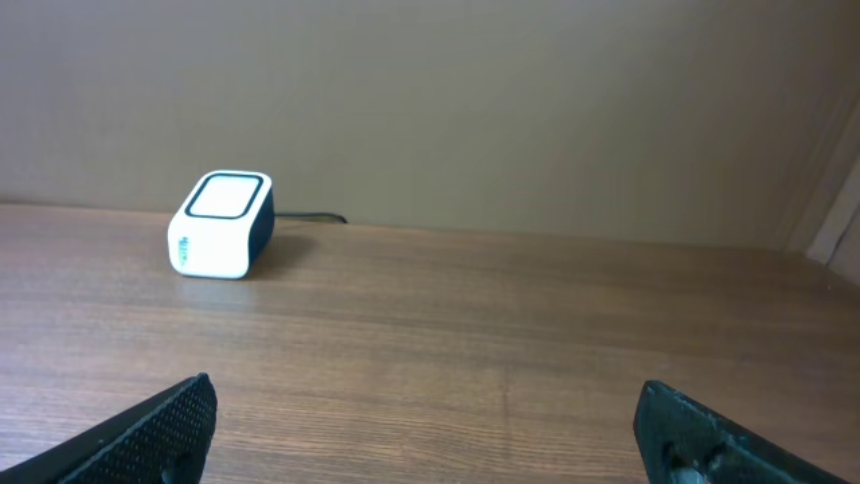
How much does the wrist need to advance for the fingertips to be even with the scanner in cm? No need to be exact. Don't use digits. thirty-six centimetres
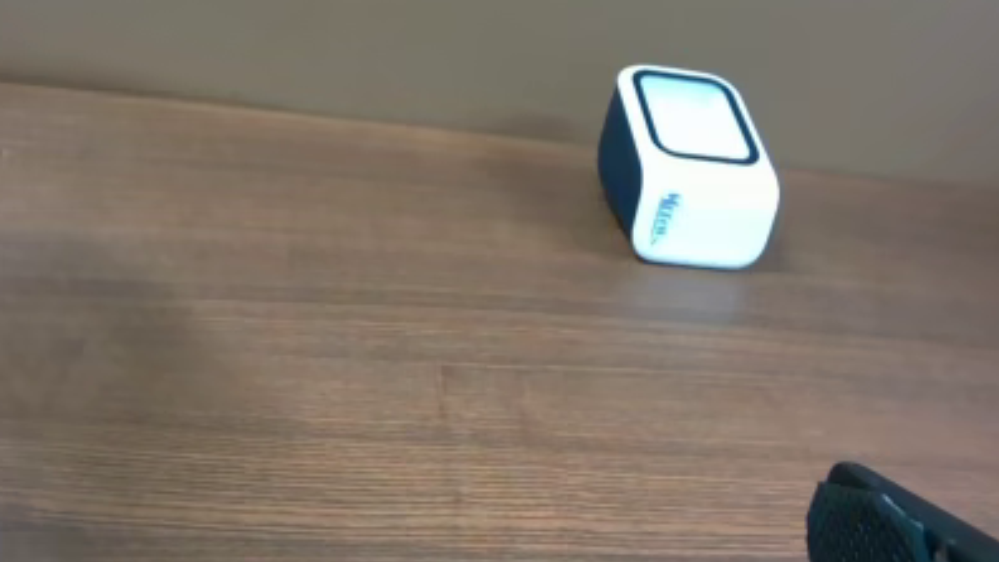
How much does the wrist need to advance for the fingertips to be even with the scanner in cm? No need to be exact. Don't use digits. thirty-eight centimetres
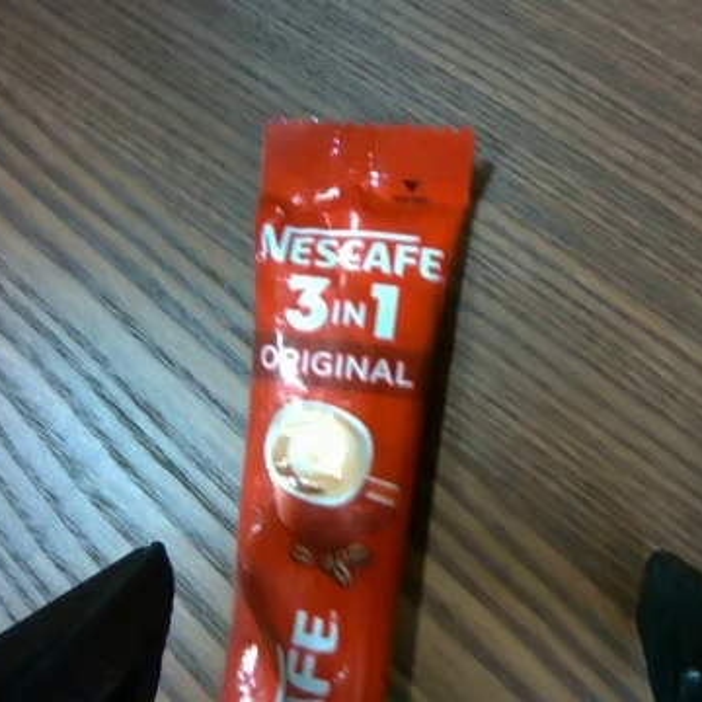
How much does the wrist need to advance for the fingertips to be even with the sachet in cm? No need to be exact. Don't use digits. two centimetres
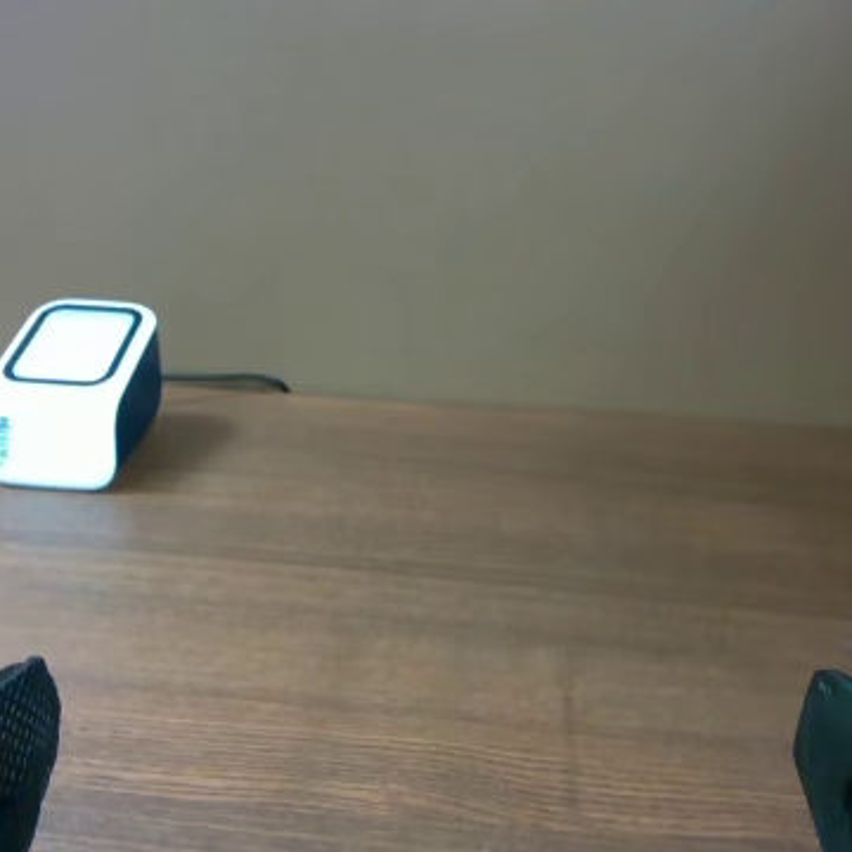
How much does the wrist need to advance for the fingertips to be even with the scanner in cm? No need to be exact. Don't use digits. thirty-six centimetres
